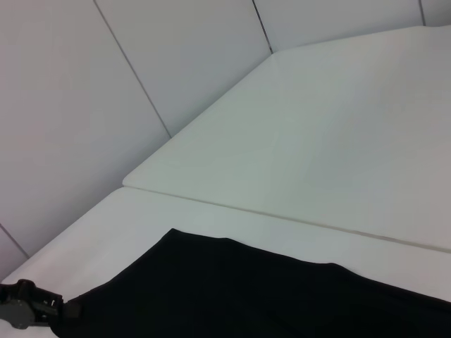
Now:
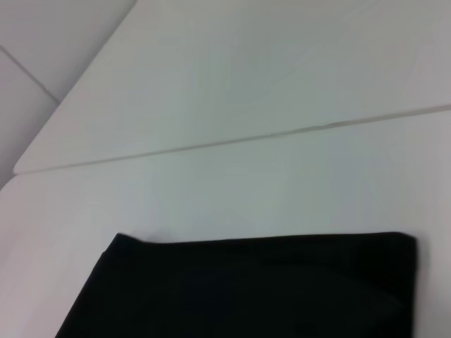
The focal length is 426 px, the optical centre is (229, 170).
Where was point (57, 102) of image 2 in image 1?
[169, 136]
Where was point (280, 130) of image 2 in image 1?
[342, 228]
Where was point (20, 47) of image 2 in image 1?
[156, 87]
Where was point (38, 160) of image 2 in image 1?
[144, 182]
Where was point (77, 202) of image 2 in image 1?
[168, 228]
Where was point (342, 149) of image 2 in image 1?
[385, 262]
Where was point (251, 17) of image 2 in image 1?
[347, 120]
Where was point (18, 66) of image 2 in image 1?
[150, 102]
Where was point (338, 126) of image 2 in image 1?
[388, 241]
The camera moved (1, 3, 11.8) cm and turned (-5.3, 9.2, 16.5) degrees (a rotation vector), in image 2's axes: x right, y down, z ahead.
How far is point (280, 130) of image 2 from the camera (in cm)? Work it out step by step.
Same point in image 1: (342, 228)
Lens distortion: small
Without the rotation = (342, 228) rotated by (5.3, -9.2, -16.5) degrees = (277, 164)
Disparity in y = 164 - 130 = 34 px
Pixels from centre = 164 - 170 = -6 px
Depth = (focal length * move down - pixels from centre * move ahead) / disparity = (426 * 3 - (-6) * 11.8) / 34 = (1278 - (-70.8)) / 34 = 1348.8 / 34 = 39.7 cm
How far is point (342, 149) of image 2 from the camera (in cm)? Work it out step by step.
Same point in image 1: (385, 262)
Lens distortion: small
Without the rotation = (385, 262) rotated by (5.3, -9.2, -16.5) degrees = (324, 183)
Disparity in y = 183 - 149 = 34 px
Pixels from centre = 183 - 170 = 13 px
Depth = (focal length * move down - pixels from centre * move ahead) / disparity = (426 * 3 - 13 * 11.8) / 34 = (1278 - 153.4) / 34 = 1124.6 / 34 = 33.1 cm
